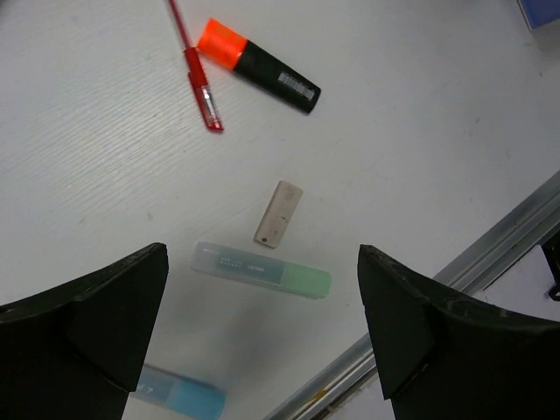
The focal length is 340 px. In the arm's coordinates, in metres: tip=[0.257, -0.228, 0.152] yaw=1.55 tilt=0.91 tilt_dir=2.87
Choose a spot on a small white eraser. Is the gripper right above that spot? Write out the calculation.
Small white eraser: at (286, 196)
Going straight down, the gripper lands at: (216, 232)
Gap right in the picture ≈ 0.057 m
Gap up in the picture ≈ 0.029 m
Picture right, in the arm's axes = (cos(yaw), sin(yaw)) = (cos(1.55), sin(1.55)) = (0.021, 1.000)
Picture up, in the arm's axes = (-sin(yaw), cos(yaw)) = (-1.000, 0.021)
Move = gap right · picture right + gap up · picture up = 0.057 · (0.021, 1.000) + 0.029 · (-1.000, 0.021) = (-0.028, 0.058) m
New position = tip + move = (0.257, -0.228) + (-0.028, 0.058) = (0.229, -0.170) m
Length of the move = √((-0.028)² + 0.058²) = 0.064 m
Lined up (within 0.02 m)? 0.064 ≥ 0.02, so no
